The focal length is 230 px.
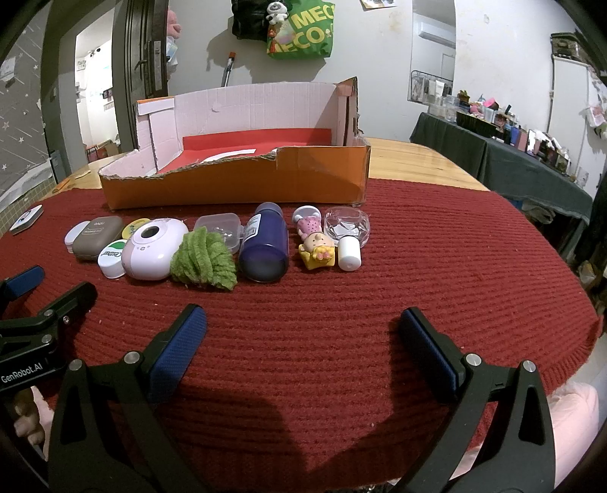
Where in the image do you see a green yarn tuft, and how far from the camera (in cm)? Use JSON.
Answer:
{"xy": [202, 260], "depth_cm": 11.4}

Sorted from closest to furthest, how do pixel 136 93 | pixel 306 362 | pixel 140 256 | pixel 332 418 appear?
pixel 332 418
pixel 306 362
pixel 140 256
pixel 136 93

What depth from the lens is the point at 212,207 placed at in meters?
0.20

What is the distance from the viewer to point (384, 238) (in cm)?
16.6

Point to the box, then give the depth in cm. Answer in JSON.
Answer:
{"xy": [235, 182], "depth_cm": 17.5}

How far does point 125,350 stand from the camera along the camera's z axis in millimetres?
87

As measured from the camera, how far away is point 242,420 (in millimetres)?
70

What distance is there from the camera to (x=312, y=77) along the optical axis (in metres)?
1.06

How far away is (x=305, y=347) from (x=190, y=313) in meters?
0.05

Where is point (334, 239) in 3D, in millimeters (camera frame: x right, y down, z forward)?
(21, -1, 145)

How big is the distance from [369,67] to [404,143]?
91.6 centimetres

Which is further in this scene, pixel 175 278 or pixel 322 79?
pixel 322 79

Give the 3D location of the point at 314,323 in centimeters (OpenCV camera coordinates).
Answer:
(0.6, 4.0, 11.0)

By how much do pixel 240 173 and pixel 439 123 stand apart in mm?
1147

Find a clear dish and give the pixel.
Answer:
[347,225]

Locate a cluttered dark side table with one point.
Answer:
(531, 151)

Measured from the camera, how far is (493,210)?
0.705 feet

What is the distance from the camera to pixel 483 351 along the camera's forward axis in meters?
0.09

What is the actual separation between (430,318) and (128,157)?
1.123ft

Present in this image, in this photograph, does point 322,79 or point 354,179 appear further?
point 322,79

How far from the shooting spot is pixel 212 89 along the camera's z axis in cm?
30.2

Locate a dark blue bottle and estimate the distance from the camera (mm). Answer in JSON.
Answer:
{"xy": [265, 242], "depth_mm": 118}

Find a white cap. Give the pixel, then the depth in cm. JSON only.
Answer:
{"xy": [349, 258], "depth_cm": 13.2}
